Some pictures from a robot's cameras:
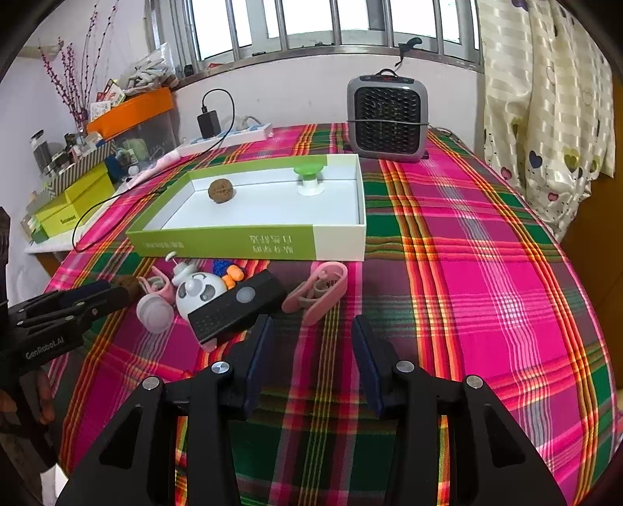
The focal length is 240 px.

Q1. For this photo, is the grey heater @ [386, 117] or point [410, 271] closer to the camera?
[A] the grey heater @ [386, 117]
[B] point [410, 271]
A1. B

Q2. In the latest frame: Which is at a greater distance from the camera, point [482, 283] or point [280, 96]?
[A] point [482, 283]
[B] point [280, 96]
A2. B

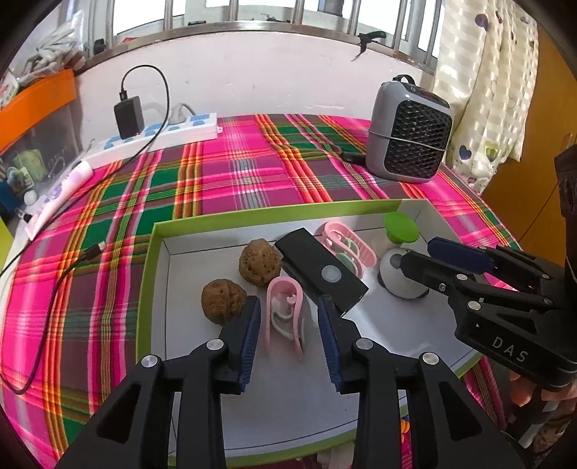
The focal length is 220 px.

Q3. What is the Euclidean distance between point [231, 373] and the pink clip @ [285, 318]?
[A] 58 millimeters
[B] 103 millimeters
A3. A

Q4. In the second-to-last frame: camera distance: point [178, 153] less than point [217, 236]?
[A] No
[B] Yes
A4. A

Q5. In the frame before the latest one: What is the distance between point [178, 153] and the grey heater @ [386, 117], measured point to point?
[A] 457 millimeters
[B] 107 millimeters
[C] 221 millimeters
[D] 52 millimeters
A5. A

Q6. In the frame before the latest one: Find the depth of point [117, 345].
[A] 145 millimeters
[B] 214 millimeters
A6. A

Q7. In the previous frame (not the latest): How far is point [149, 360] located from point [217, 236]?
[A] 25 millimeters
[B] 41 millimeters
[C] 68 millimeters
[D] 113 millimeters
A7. D

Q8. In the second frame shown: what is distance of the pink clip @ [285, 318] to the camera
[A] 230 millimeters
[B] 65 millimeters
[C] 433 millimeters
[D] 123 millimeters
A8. D

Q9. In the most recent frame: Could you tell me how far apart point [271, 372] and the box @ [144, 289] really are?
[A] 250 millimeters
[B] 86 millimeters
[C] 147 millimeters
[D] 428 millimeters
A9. B

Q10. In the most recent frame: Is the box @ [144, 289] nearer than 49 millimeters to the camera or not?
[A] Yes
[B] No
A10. B

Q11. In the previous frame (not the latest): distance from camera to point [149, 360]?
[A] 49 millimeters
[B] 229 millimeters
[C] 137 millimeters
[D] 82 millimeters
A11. C

